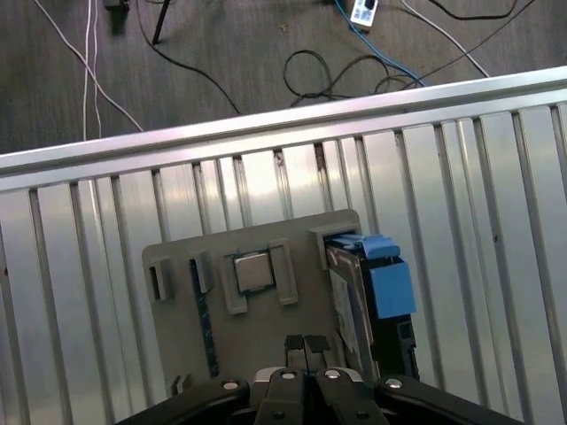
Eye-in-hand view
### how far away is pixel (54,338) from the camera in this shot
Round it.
It's 0.34 m away.

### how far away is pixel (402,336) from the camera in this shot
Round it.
It's 0.18 m away.

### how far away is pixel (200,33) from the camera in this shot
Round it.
It's 1.20 m away.

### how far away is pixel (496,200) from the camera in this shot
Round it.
It's 0.34 m away.

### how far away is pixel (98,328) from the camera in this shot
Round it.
It's 0.34 m away.

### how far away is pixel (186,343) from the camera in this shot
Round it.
It's 0.33 m away.

